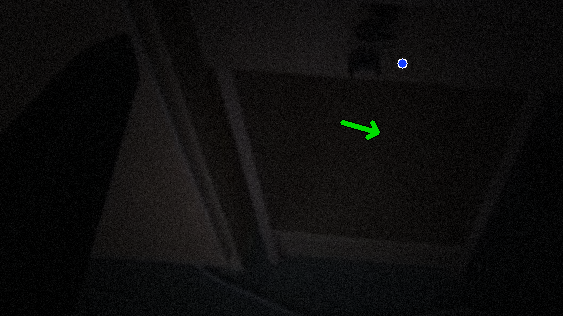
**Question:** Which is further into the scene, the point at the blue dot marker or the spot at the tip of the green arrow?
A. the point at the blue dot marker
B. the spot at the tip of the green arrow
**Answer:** B

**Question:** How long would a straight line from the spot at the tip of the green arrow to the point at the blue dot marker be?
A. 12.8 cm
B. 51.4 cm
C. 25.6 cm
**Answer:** B

